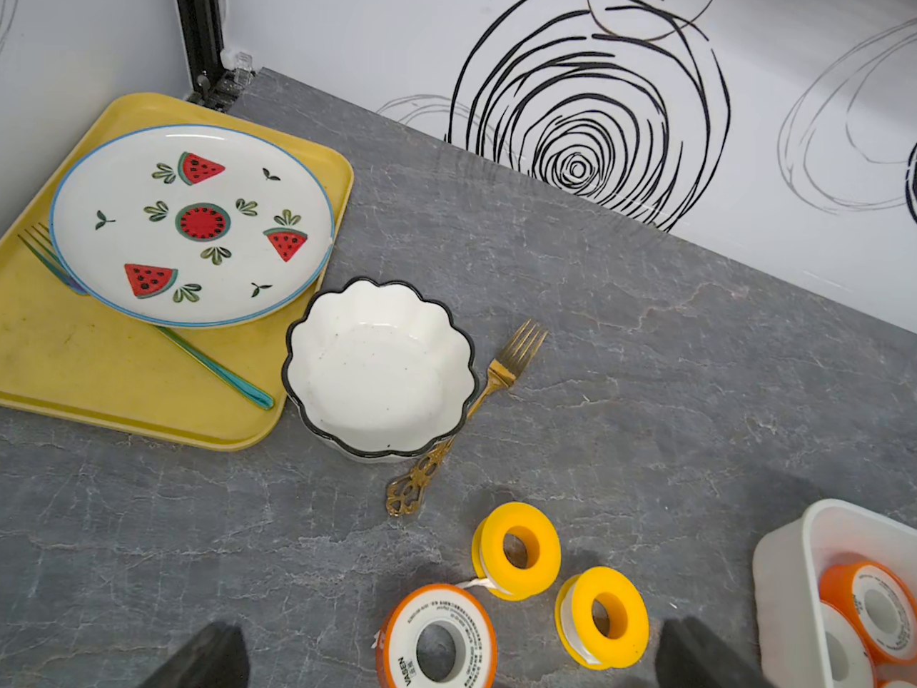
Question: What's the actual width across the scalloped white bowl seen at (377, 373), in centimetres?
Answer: 14.0 centimetres

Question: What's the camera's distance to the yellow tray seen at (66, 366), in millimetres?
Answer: Somewhere near 327 millimetres.

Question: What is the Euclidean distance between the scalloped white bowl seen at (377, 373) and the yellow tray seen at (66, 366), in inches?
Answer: roughly 8.3 inches

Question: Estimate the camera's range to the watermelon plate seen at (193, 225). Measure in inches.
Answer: 15.7 inches from the camera.

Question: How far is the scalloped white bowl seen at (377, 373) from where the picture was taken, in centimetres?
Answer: Approximately 38.0 centimetres.

